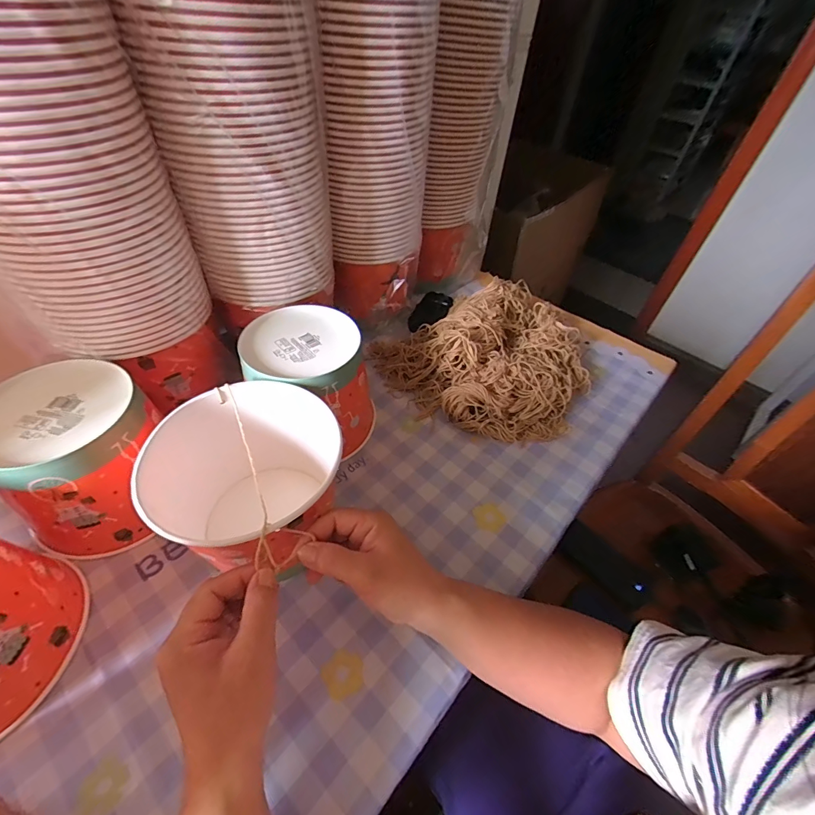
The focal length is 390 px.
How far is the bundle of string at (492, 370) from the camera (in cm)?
57.8
